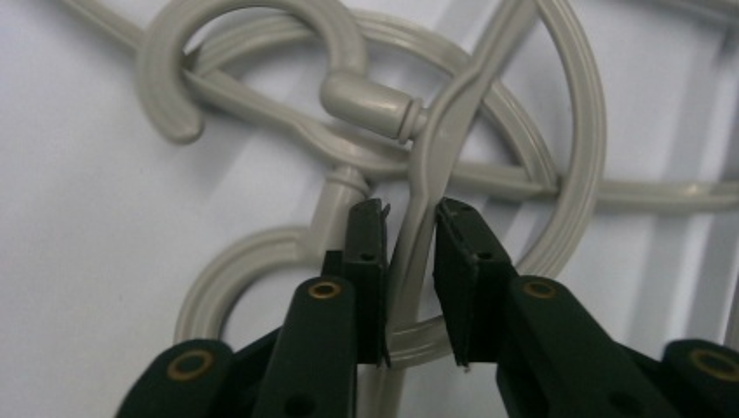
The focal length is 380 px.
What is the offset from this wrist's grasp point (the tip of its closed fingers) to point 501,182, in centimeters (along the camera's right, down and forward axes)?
(3.0, -1.5, 0.2)

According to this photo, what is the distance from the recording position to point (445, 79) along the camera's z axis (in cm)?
12.7

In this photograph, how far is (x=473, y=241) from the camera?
0.246 ft

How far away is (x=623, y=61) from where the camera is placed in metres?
0.133

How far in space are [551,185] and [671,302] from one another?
0.174 feet

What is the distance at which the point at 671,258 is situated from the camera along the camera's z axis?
119 mm

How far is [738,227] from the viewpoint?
12.2cm

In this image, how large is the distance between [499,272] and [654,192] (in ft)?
0.273

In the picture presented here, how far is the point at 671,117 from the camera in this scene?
0.129 m

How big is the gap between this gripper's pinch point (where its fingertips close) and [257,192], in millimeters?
47

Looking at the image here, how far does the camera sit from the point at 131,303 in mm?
108

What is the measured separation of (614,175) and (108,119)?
165mm

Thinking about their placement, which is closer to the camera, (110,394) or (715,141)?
(110,394)

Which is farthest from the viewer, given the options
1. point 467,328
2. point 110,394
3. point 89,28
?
point 89,28

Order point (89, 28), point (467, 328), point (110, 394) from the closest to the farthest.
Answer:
point (467, 328) < point (110, 394) < point (89, 28)

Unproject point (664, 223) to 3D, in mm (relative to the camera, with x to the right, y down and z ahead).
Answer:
(96, 5, 121)

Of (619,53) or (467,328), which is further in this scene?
(619,53)

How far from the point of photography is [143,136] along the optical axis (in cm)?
11.9

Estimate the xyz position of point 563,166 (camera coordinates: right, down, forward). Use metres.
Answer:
(0.064, -0.014, 0.124)

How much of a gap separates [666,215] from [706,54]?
0.210 ft

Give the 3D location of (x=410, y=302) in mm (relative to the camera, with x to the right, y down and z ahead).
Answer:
(10, 23, 92)

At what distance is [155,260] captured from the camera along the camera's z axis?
11.1cm

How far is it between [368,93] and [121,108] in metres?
0.085

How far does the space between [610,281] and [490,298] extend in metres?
0.071

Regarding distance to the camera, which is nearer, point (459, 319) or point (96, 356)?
point (459, 319)

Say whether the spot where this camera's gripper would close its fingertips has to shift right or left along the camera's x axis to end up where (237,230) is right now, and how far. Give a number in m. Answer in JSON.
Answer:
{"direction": "left", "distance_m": 0.050}

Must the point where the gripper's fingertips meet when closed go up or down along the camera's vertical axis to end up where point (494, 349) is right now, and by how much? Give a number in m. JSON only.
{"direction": "down", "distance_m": 0.020}
